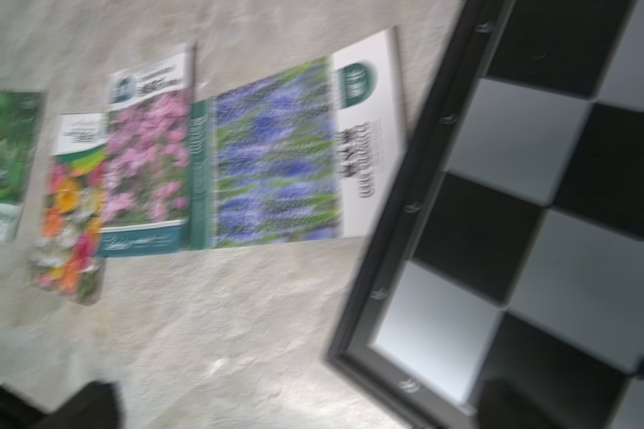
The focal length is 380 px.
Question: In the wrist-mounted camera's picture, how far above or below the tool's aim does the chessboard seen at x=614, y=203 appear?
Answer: 2.4cm up

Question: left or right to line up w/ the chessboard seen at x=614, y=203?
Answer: right

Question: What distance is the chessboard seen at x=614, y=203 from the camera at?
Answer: 13.2cm

